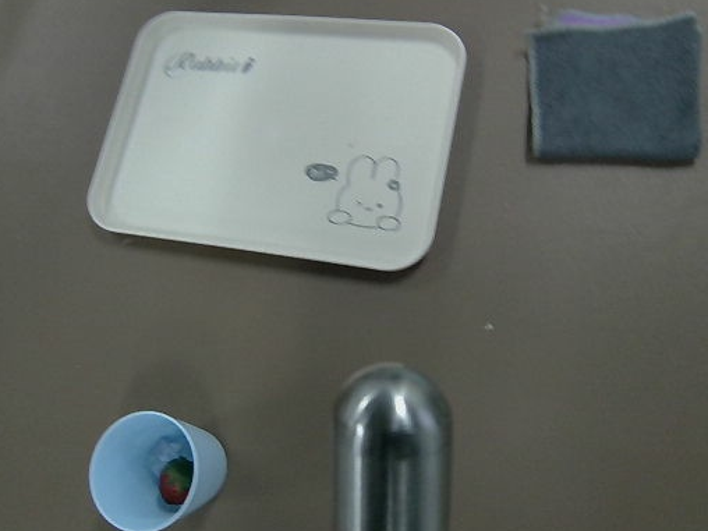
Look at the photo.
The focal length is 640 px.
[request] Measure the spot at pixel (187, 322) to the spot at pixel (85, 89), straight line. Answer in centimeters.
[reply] 26.0cm
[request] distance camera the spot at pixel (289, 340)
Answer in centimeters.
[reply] 50.7cm
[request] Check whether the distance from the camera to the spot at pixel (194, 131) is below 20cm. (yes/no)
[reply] no
